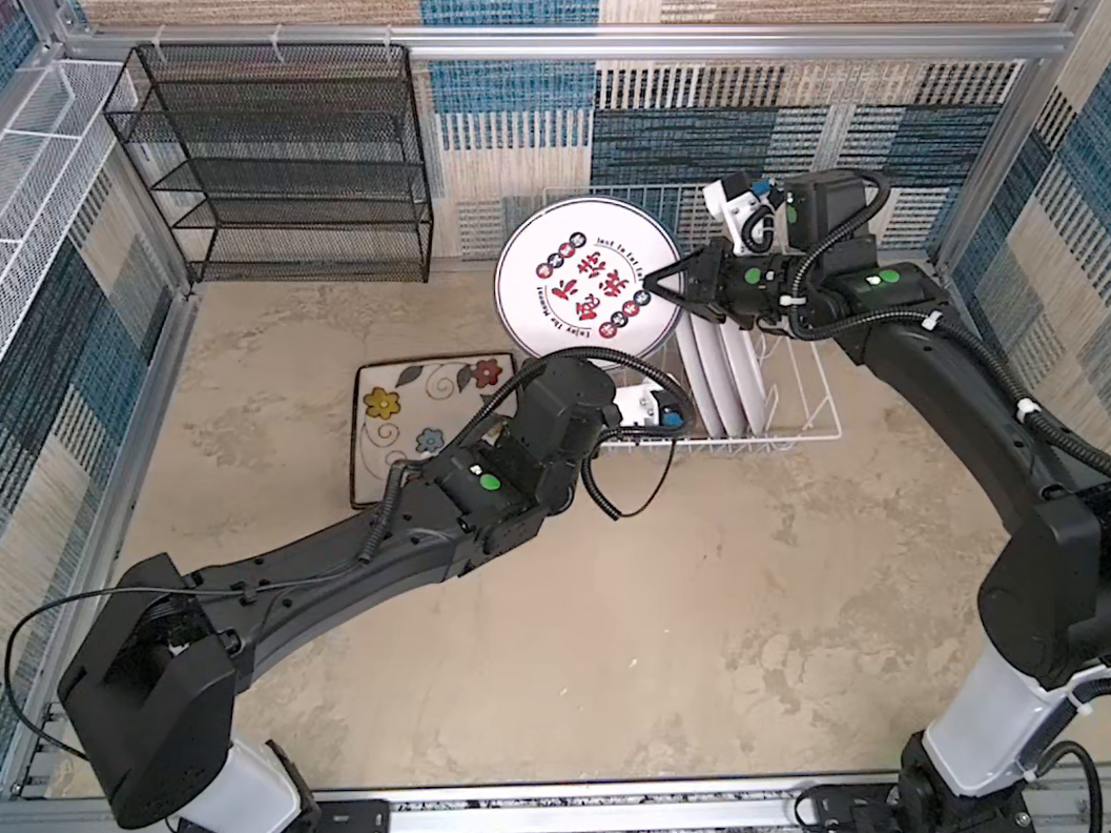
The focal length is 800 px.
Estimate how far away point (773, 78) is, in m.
1.038
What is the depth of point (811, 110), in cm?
107.9
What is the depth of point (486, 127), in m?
1.091
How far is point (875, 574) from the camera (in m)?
0.916
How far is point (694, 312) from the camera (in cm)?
78.5
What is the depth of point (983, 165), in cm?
110.6
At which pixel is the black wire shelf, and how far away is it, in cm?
(282, 163), 112.1 cm
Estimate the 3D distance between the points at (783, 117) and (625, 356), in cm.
63.5
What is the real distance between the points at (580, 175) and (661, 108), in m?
0.151
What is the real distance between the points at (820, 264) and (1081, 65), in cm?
58.2
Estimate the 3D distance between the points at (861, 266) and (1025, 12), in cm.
54.5
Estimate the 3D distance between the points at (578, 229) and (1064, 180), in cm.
63.4
